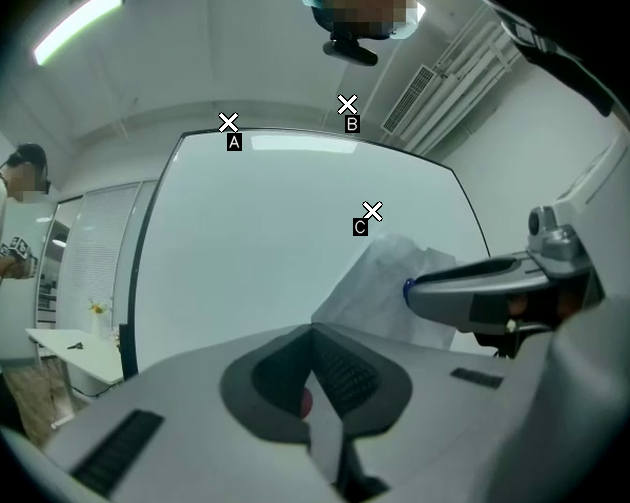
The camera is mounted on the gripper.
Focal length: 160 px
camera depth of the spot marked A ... 54.5 in
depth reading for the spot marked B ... 54.7 in
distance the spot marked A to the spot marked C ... 81.4 in
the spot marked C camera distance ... 15.2 in
